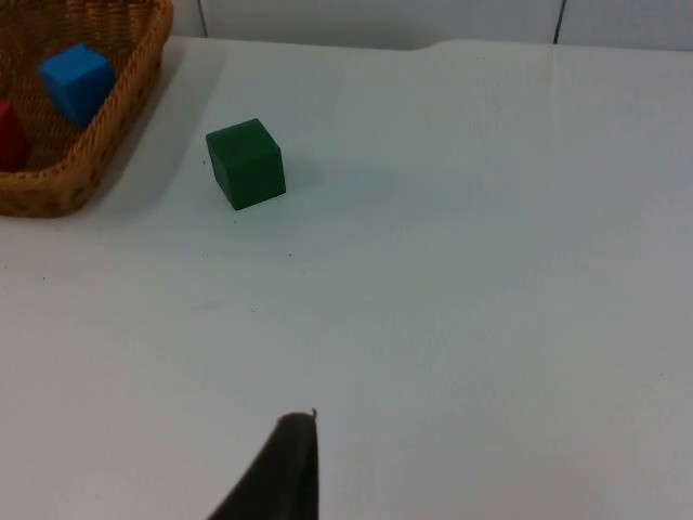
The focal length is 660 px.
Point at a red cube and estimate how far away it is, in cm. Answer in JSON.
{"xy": [17, 135], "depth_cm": 58.9}
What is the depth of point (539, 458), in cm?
41.5
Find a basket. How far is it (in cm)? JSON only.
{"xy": [128, 31], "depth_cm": 70.5}
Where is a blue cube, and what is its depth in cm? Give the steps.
Location: (78, 76)
Edges: (55, 108), (94, 52)
Apparent size = sqrt((94 - 55)**2 + (108 - 52)**2) = 68 px
True size ~ 6.7 cm
Depth = focal length * true size / apparent size = 660 * 6.7 / 68 = 65.0 cm
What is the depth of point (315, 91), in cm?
68.2
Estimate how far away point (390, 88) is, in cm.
68.1
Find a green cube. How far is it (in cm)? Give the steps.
Location: (244, 152)
Edges: (235, 126), (260, 202)
Apparent size = sqrt((260 - 235)**2 + (202 - 126)**2) = 80 px
True size ~ 6.7 cm
Depth = focal length * true size / apparent size = 660 * 6.7 / 80 = 55.3 cm
